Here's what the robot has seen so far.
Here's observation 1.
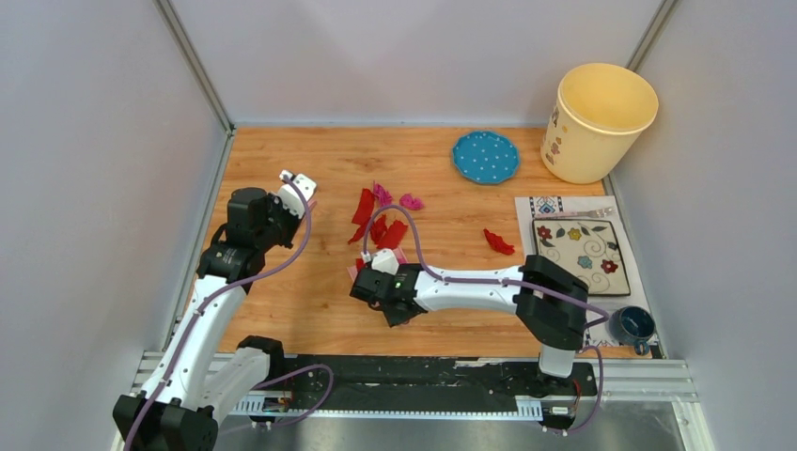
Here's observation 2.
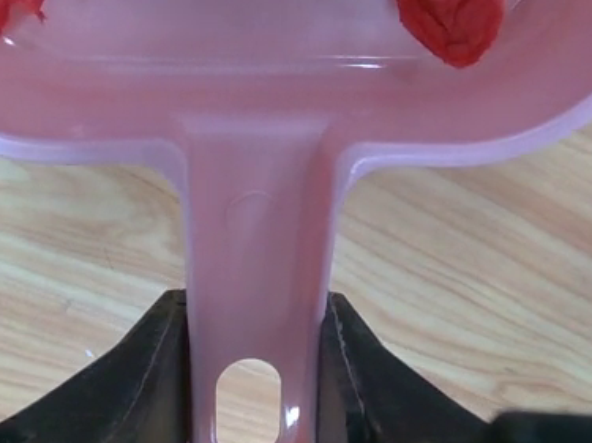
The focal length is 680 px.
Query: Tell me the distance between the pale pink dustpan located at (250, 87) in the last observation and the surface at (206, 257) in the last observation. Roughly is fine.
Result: 4 centimeters
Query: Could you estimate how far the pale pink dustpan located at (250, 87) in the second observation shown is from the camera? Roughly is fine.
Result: 14 centimeters
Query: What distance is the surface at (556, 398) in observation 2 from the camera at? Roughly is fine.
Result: 21 centimeters
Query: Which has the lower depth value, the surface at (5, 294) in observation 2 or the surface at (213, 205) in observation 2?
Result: The surface at (213, 205) in observation 2
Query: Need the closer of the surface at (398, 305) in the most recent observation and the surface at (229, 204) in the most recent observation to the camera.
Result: The surface at (229, 204) in the most recent observation
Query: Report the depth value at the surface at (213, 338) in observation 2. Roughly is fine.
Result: 12 centimeters
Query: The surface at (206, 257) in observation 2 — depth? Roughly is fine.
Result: 12 centimeters
